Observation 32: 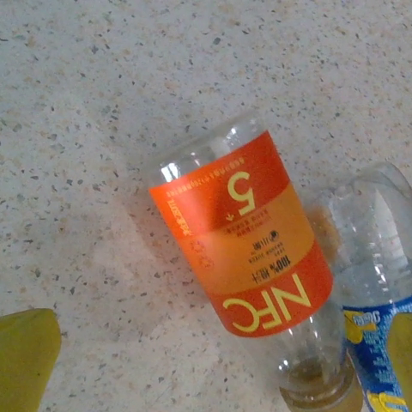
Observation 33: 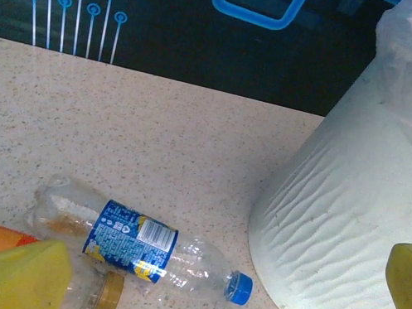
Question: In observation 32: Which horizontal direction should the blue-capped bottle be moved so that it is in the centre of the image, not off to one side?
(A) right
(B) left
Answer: (B)

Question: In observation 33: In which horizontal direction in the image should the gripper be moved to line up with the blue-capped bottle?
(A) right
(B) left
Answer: (B)

